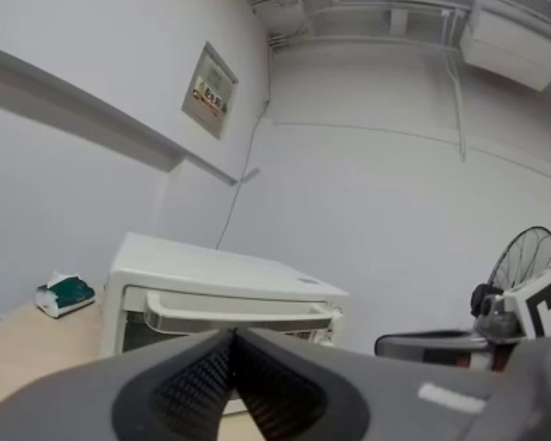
From the camera's viewpoint, the farther of the spot at <161, 291> and the spot at <86, 336> is the spot at <86, 336>.
From where the picture was taken, the spot at <325, 319> is about 309 millimeters away.
Straight-line distance, the spot at <161, 291> to the spot at <89, 126>: 996 millimeters.
